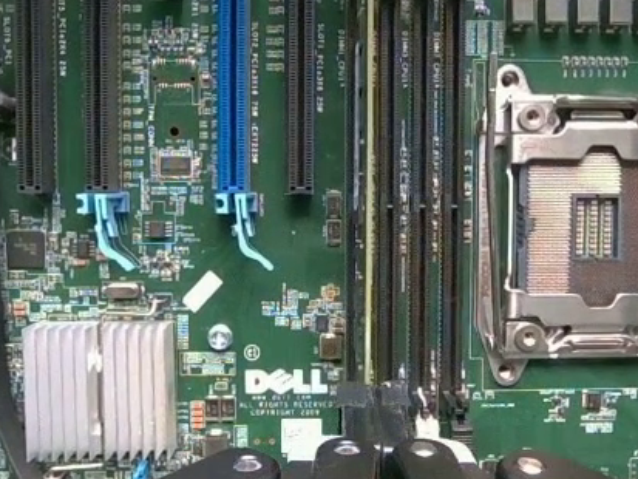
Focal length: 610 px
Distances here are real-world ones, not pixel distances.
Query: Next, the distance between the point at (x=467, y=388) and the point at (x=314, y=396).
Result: It comes to 50 millimeters.
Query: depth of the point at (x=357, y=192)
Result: Roughly 192 millimeters from the viewpoint.
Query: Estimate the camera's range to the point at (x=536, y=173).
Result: 192 millimeters or so.
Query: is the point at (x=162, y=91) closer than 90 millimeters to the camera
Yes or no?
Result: No
